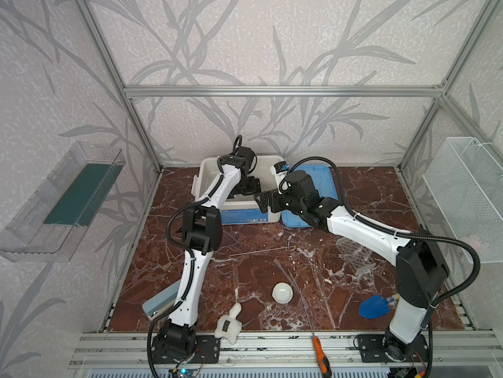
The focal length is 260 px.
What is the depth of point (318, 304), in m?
0.84
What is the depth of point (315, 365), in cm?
73.5
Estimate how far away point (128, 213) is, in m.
1.04
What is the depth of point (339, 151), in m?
1.24
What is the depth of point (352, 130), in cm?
113.7
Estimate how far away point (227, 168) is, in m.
0.78
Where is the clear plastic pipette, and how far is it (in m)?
(276, 261), 0.931 m
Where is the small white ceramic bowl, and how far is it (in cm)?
(282, 293), 84.7 cm
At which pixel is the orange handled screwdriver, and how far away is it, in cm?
(325, 367), 70.2 cm
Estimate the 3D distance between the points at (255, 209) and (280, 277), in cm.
25.4
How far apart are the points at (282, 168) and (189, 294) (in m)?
0.42
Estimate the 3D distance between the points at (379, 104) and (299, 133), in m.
0.34
